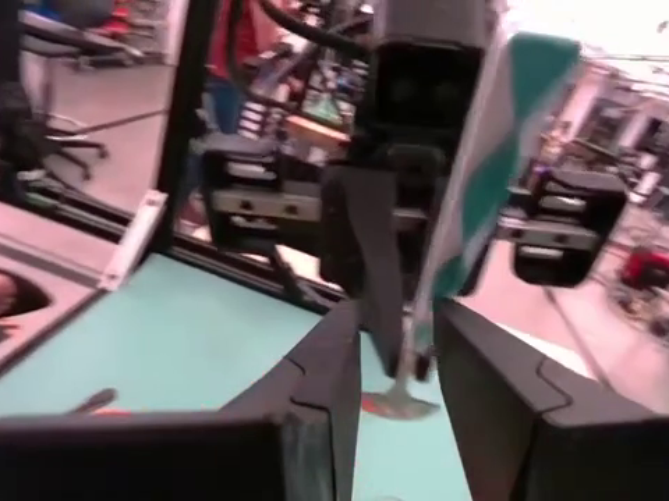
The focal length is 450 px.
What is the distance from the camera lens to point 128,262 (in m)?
0.607

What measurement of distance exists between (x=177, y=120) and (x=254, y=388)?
1.941 feet

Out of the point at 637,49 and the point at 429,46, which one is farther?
the point at 637,49

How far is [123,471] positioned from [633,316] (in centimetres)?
491.0

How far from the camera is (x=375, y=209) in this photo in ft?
0.578

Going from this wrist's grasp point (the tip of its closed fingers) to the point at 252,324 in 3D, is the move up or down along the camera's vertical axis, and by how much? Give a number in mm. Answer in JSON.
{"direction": "down", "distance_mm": 86}

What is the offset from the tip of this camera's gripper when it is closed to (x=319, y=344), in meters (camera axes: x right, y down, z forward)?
(-0.016, -0.002, -0.029)

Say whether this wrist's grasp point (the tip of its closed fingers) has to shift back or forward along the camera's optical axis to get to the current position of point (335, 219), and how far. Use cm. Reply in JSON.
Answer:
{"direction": "forward", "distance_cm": 7.9}

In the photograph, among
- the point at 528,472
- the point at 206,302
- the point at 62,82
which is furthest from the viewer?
the point at 62,82

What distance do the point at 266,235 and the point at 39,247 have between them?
6.871ft

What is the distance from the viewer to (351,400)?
0.293 feet

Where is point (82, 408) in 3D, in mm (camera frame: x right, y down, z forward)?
(-238, 150, 431)

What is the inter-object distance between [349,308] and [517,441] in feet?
0.147

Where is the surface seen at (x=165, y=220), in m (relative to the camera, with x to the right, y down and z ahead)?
(-0.244, -0.043, 0.658)

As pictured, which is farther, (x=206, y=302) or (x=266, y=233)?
(x=206, y=302)

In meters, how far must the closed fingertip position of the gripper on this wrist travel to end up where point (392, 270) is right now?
0.058

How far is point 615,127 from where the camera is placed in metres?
4.420

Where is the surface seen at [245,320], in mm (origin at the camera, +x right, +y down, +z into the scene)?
(-124, 99, 637)

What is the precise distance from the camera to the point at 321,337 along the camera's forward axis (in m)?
0.083

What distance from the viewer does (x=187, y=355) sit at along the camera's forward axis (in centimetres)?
54.3

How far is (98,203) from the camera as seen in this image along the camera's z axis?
2.360ft

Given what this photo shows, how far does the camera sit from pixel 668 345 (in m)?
3.661

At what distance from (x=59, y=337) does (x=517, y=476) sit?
1.788ft

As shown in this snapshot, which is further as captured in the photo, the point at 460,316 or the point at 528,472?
the point at 460,316

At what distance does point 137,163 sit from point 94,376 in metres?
2.999

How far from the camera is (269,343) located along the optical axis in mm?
614

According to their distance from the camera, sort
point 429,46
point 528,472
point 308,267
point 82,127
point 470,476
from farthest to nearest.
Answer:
point 82,127
point 308,267
point 429,46
point 470,476
point 528,472
